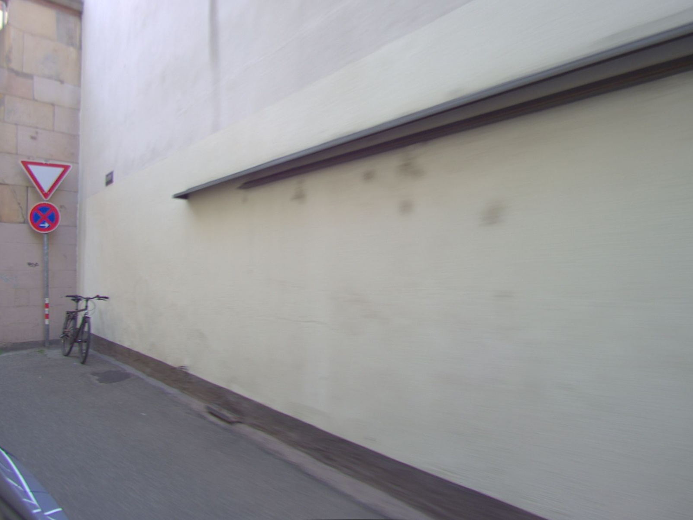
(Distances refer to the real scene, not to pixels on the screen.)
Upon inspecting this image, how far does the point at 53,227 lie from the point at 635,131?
32.3ft

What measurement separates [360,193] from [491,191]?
997 millimetres

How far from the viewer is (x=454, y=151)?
2411mm

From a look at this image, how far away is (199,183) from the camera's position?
15.8 ft

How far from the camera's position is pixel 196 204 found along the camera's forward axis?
4.93m

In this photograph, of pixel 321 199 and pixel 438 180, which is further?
pixel 321 199

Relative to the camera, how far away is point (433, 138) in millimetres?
2541

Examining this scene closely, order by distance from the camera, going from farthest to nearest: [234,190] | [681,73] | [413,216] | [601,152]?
[234,190] → [413,216] → [601,152] → [681,73]

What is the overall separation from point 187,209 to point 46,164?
18.3 ft

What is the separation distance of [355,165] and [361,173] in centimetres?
9

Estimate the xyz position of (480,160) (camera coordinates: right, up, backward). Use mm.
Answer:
(723, 522, -2290)

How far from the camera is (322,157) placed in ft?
10.6

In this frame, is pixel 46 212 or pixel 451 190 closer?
pixel 451 190

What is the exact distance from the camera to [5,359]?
787cm

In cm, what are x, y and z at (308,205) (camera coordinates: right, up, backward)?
(-29, 42, -341)

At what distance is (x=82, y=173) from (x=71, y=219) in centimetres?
158

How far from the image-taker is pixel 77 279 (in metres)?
9.21

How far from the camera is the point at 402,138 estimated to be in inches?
103

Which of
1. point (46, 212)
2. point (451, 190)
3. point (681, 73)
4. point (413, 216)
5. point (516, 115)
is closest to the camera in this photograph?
point (681, 73)

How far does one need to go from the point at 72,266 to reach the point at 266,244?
24.5 ft

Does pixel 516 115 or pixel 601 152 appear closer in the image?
pixel 601 152

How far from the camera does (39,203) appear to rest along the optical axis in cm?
869

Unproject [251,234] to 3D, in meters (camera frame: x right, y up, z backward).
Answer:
(-0.87, 0.23, -4.04)
